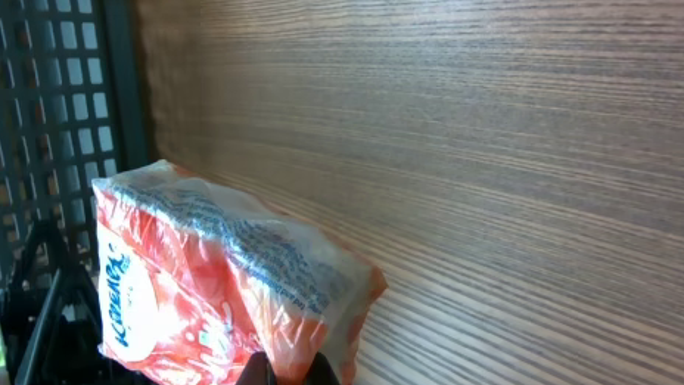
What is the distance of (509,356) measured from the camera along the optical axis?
0.292 metres

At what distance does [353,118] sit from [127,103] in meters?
0.314

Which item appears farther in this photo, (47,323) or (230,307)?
(47,323)

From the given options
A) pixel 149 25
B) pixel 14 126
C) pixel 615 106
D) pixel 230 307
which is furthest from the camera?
pixel 149 25

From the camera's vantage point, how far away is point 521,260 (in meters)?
0.276

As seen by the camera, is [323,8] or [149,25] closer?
[323,8]

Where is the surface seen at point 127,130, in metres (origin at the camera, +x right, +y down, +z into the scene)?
(-0.243, -0.070, 0.520)

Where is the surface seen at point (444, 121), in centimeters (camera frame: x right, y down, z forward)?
(5.9, -4.2, 29.1)

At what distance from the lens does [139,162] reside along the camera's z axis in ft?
1.750

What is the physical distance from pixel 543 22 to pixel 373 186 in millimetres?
142

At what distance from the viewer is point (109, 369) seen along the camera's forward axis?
293 millimetres

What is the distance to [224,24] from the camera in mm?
410

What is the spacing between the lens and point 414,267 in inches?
12.80

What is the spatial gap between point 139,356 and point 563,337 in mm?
228

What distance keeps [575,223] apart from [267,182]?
0.241 meters

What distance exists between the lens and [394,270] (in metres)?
0.337

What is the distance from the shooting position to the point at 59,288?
267 mm

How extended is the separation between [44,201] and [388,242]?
0.352m

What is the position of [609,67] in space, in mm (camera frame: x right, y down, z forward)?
(121, -57, 232)

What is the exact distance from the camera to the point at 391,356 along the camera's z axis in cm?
35.4

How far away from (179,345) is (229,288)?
27mm

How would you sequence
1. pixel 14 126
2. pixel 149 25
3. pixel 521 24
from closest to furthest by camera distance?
pixel 521 24
pixel 14 126
pixel 149 25
